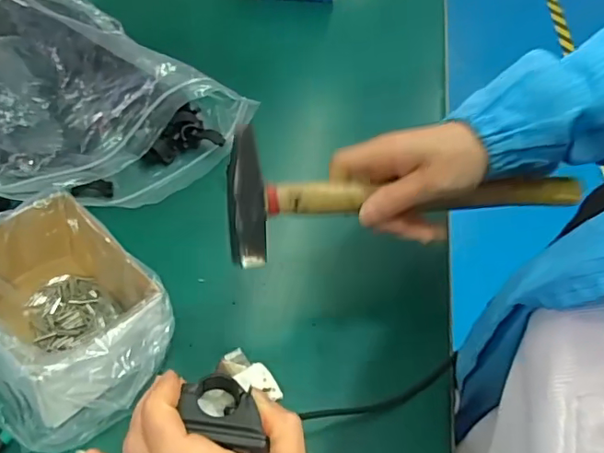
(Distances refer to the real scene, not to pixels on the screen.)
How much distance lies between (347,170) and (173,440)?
218 millimetres

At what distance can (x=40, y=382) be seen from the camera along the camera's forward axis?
27.1cm

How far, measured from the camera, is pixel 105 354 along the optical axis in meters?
0.291

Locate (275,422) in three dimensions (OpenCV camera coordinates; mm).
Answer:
(-14, 96, 260)

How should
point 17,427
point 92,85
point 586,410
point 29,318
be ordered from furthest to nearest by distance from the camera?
point 92,85 → point 29,318 → point 17,427 → point 586,410

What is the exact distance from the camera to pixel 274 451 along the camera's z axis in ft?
0.835

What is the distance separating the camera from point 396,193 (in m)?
0.360

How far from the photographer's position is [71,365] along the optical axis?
277mm

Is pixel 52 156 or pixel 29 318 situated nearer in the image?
pixel 29 318

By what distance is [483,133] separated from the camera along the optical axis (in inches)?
14.36

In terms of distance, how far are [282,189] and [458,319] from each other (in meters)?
0.186

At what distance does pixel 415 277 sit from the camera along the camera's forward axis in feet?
1.745

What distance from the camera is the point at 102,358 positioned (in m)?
0.291

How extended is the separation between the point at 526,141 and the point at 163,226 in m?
0.290

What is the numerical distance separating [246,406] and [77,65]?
377 millimetres

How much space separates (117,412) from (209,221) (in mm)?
202

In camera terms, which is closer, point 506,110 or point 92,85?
point 506,110

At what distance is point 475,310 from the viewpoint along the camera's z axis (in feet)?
1.410

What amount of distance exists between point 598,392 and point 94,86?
0.437m

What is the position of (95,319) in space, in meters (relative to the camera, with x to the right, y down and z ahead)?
(-0.150, 0.067, 0.365)

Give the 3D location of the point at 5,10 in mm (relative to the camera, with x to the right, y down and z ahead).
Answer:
(-319, -232, 518)

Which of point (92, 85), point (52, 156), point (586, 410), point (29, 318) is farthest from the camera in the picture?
point (92, 85)

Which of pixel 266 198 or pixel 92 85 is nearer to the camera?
pixel 266 198
